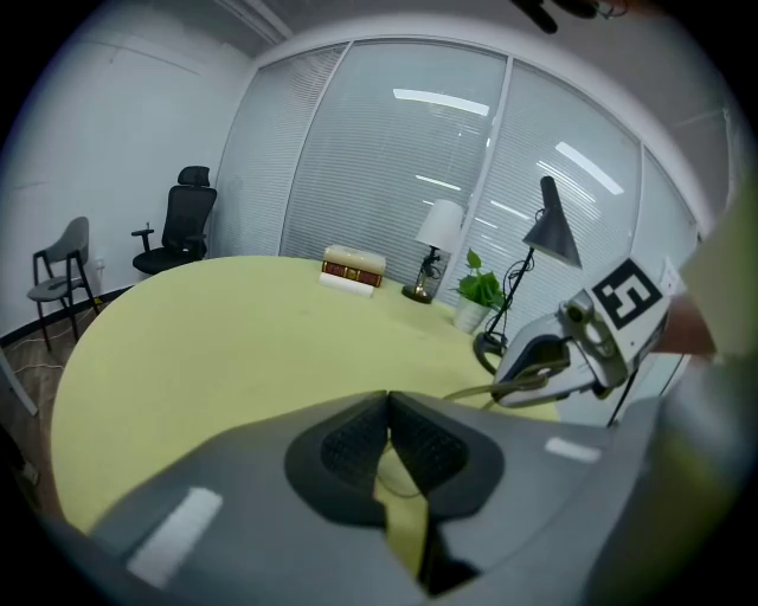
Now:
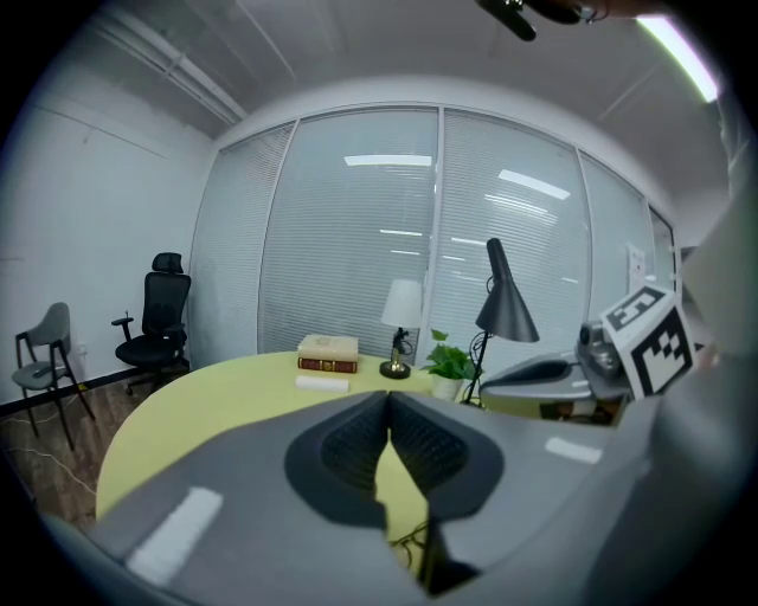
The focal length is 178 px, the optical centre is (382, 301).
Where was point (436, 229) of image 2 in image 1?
[483, 170]
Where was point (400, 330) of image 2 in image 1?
[432, 253]
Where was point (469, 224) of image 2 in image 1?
[517, 174]
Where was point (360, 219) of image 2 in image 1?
[405, 146]
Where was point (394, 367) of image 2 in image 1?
[418, 289]
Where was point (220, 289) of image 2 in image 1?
[247, 207]
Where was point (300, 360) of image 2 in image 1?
[324, 264]
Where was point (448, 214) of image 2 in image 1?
[497, 159]
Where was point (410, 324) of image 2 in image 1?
[444, 247]
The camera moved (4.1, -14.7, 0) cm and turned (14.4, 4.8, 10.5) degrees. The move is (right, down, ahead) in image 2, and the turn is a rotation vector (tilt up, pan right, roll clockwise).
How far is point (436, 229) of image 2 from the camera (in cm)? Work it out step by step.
Same point in image 1: (483, 170)
Lens distortion: too large to triangulate
Depth by eye ≈ 89.4 cm
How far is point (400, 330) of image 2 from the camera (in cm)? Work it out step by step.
Same point in image 1: (432, 253)
Lens distortion: small
With the camera's turn undone = (432, 253) rotated by (-14.4, -4.8, -10.5) degrees = (410, 293)
Parallax in y = 293 − 330 = -37 px
Pixels from centre = 293 − 301 = -8 px
Depth = (focal length × move down − pixels from centre × move ahead) / parallax = (178 × (-14.7) − (-8) × 0) / (-37) = (-2616.6 − 0) / (-37) = -2616.6 / (-37) = 70.7 cm
